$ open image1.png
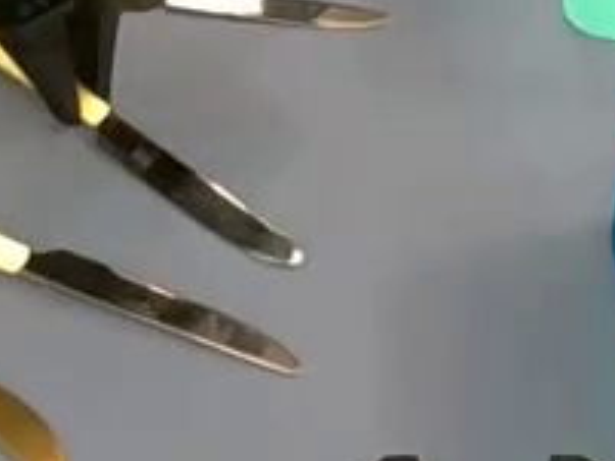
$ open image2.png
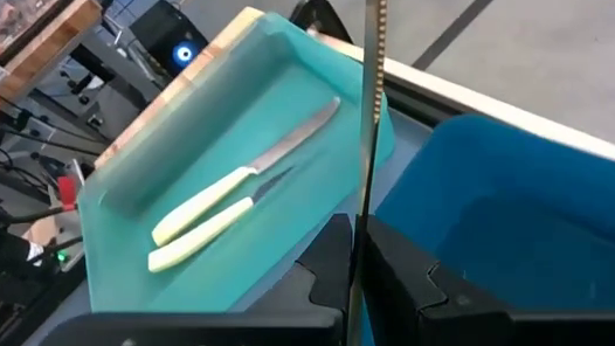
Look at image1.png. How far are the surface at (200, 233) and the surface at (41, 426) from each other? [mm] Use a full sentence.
A straight line from the surface at (200, 233) to the surface at (41, 426) would be 96 mm long.

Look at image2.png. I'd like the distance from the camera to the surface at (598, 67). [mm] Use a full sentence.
Judging by eye, the surface at (598, 67) is 1116 mm from the camera.

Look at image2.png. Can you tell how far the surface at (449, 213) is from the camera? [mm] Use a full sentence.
The camera is separated from the surface at (449, 213) by 227 mm.

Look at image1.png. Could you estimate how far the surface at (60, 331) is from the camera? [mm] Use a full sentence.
The surface at (60, 331) has a depth from the camera of 353 mm.

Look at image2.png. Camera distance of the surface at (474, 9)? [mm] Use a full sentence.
From the lens, the surface at (474, 9) is about 1512 mm away.

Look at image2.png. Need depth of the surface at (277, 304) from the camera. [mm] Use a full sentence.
The distance from the camera to the surface at (277, 304) is 60 mm.

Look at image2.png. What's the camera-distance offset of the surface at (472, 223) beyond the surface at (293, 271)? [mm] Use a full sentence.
The depth offset of the surface at (472, 223) relative to the surface at (293, 271) is 153 mm.

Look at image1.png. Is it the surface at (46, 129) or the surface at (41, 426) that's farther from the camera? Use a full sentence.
Comparing how far the surface at (46, 129) and the surface at (41, 426) are from the camera, the farther is the surface at (46, 129).

